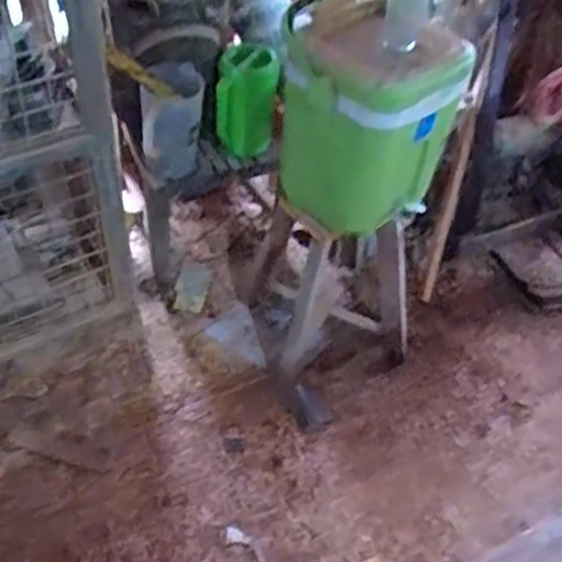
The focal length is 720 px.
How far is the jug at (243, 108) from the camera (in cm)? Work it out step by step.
Endpoints: (252, 45), (237, 159)
Actual size ≈ 26.2 cm
Apparent size = sqrt((252 - 237)^2 + (159 - 45)^2) = 115 px
Distance from the camera = focal length * actual size / apparent size = 720 * 26.2 / 115 = 164.0 cm
